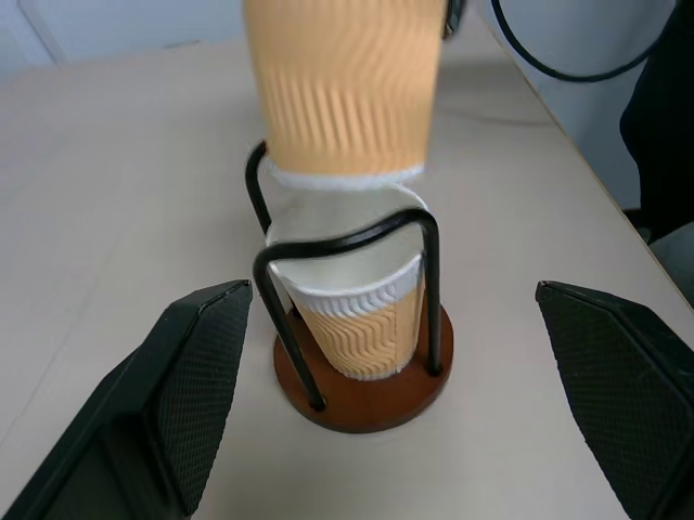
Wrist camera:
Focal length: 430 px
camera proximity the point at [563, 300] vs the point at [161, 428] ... point at [161, 428]
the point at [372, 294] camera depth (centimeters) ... 15.5
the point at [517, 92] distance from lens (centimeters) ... 41.9
